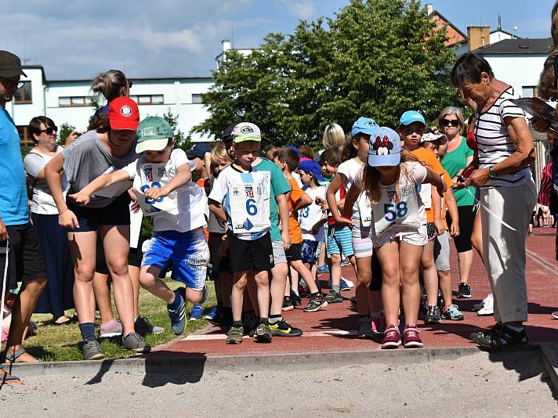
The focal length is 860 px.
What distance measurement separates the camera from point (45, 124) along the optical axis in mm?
9599

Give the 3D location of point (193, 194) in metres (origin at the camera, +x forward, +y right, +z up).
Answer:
(7.77, -0.77, 0.13)

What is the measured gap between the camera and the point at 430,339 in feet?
24.2

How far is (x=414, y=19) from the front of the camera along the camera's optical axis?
2225 inches

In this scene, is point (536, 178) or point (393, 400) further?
point (536, 178)

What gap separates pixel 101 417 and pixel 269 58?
6182 centimetres

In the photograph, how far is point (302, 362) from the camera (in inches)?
266

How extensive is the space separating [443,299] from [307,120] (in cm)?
4787

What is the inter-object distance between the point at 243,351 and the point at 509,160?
2773 millimetres

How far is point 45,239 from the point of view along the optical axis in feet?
31.5

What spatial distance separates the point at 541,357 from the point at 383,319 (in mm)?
2003

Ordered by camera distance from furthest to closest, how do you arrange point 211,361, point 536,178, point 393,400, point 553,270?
point 536,178, point 553,270, point 211,361, point 393,400

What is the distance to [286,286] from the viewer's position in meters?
11.4

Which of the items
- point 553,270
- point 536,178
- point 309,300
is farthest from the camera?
point 536,178

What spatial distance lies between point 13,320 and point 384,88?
48.1 metres

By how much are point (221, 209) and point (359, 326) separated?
176cm

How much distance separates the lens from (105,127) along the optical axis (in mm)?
7432

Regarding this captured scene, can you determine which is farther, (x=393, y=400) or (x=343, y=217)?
(x=343, y=217)

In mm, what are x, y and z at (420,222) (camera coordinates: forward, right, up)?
(7300, 1209, -117)

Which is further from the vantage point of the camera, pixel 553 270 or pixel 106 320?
pixel 553 270

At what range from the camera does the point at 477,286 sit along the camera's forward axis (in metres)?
12.0

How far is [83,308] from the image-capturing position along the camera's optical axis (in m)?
7.45

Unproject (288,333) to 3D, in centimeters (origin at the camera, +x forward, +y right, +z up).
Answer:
(834, 10, -121)
